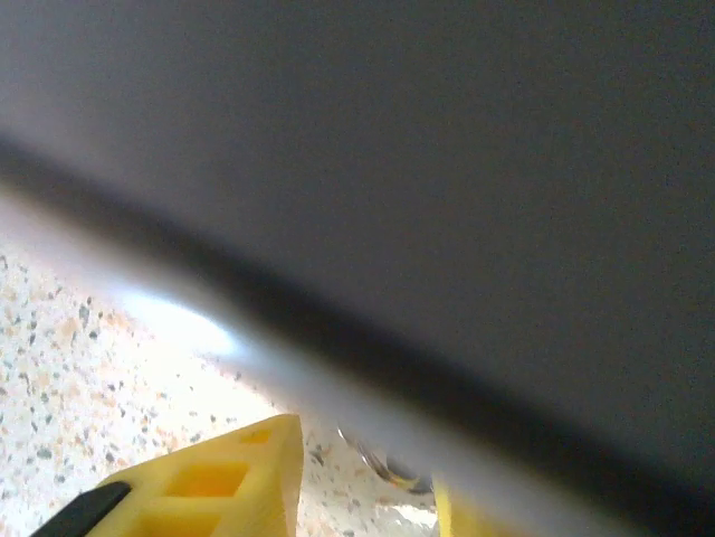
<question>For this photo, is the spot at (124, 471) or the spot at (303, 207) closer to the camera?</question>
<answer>the spot at (124, 471)</answer>
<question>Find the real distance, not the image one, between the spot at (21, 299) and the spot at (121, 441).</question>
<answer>0.046 m</answer>
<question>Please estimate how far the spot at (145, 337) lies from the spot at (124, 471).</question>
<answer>0.046 m</answer>
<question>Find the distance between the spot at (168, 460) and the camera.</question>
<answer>0.071 m</answer>
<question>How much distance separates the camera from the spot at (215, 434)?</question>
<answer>0.107 m</answer>
